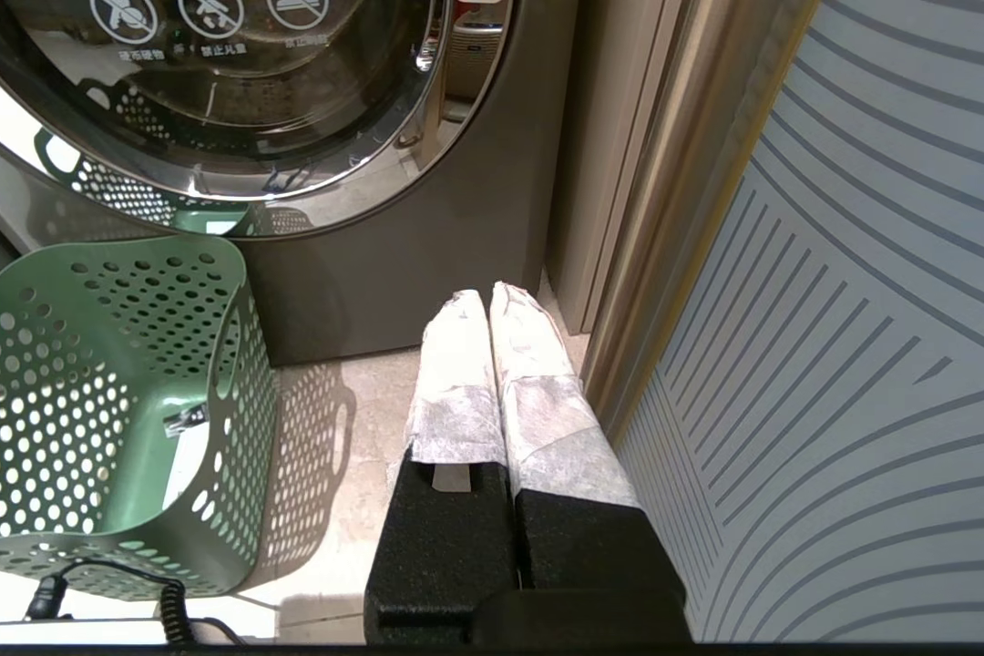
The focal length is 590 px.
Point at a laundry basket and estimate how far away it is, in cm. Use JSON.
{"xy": [110, 329], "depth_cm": 80.9}
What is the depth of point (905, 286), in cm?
20.1
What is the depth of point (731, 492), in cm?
33.6
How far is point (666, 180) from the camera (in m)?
0.304
